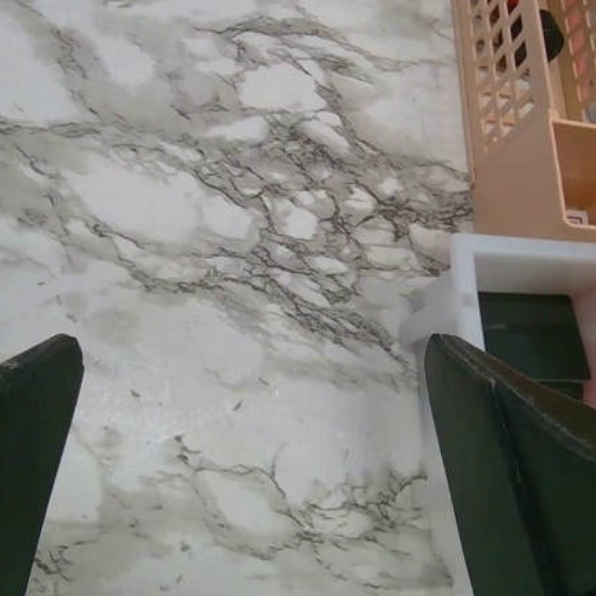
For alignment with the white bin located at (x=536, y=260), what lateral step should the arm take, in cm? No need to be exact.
Roughly 14 centimeters right for the white bin located at (x=536, y=260).
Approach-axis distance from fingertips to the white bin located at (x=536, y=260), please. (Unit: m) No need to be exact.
The white bin located at (x=536, y=260) is 0.12 meters ahead.
